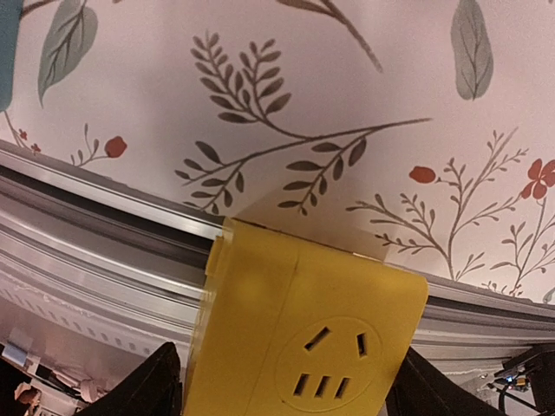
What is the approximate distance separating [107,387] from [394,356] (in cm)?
46.1

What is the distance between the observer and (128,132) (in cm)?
7.1

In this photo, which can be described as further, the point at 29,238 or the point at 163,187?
the point at 29,238

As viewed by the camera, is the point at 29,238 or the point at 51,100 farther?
the point at 29,238

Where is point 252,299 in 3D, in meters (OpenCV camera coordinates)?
(-0.007, 0.023, 0.072)

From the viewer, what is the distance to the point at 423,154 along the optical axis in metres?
0.072

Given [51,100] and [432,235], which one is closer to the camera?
[51,100]

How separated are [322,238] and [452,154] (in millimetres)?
48

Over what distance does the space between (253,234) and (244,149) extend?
0.071ft

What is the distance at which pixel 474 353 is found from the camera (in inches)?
7.21

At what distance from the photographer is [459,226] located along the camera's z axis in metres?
0.090

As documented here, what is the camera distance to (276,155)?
0.075m

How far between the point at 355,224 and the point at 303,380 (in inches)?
1.96

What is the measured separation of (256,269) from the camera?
0.235 feet

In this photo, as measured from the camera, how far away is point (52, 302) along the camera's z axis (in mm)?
144

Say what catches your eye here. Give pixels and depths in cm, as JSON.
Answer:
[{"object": "metal rail", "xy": [96, 225], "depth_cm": 10.9}, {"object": "yellow socket cube", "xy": [303, 339], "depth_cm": 7.4}]

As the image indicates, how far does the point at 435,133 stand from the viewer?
68 mm

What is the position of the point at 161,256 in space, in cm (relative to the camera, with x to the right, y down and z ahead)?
(-4.9, 2.1, 11.6)
